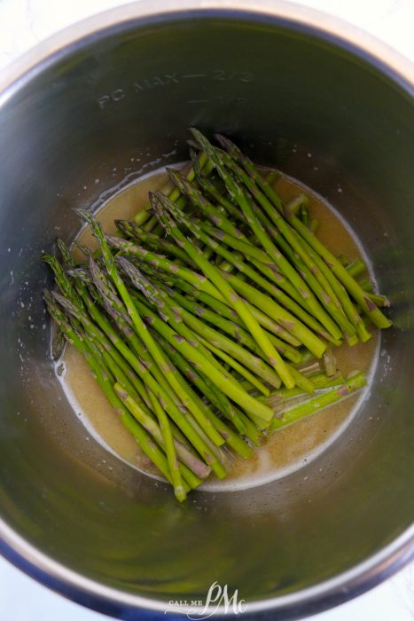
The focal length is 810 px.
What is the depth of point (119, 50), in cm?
44.9
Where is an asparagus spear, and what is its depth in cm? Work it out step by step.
Location: (147, 336)
Endpoints: (78, 210), (216, 444)
Size in pixels = √((216 − 78)² + (444 − 210)²) = 272 px
True size ≈ 17.0 cm
Depth = focal length × true size ÷ size in pixels = 810 × 17.0 ÷ 272 = 50.6 cm
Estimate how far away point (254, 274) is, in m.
0.52
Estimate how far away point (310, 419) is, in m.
0.55
